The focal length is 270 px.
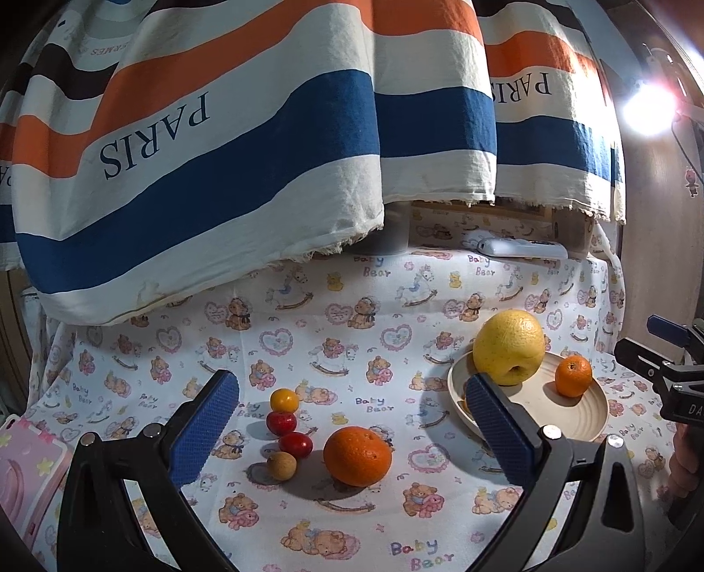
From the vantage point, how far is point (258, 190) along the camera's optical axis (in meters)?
0.183

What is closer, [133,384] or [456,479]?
[456,479]

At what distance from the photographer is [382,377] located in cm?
29.7

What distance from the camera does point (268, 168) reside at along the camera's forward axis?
17.6 cm

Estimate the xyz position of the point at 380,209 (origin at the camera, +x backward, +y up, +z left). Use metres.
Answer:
(-0.175, 0.051, -0.019)

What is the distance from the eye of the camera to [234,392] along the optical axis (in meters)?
0.101

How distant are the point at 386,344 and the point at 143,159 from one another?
12.71 inches

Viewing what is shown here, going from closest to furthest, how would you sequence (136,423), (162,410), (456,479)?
(456,479), (136,423), (162,410)

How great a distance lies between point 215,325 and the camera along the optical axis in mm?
266

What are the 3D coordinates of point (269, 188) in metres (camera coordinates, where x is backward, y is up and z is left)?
(-0.178, 0.070, 0.058)

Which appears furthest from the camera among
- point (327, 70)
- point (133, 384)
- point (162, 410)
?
point (133, 384)

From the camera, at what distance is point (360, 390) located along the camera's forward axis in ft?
0.933

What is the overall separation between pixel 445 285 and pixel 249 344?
22.6 cm

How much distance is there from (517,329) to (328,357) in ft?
0.678

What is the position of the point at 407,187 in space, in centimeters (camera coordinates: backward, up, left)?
(-24.0, 9.3, -5.2)

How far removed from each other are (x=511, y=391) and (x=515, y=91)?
15.78 inches

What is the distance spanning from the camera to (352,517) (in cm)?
13.6

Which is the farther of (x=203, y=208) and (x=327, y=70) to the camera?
(x=203, y=208)

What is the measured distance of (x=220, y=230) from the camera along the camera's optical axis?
191 millimetres

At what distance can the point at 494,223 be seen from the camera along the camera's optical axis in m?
0.419

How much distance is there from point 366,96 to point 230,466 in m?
0.299

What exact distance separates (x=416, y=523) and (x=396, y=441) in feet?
0.285
